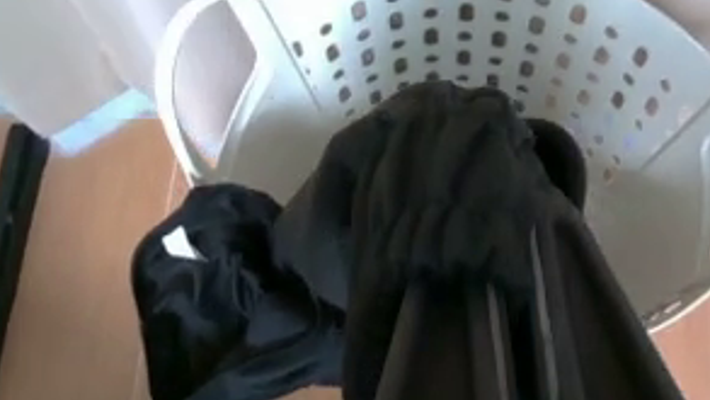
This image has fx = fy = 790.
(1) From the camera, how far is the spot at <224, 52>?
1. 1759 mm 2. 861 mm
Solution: 2
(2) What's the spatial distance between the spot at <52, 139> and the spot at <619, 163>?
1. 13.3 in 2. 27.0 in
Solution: 2
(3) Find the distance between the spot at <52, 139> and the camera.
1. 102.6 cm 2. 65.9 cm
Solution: 1
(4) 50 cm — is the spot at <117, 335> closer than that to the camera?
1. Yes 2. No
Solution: 2
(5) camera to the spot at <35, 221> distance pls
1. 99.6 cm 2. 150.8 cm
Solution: 1
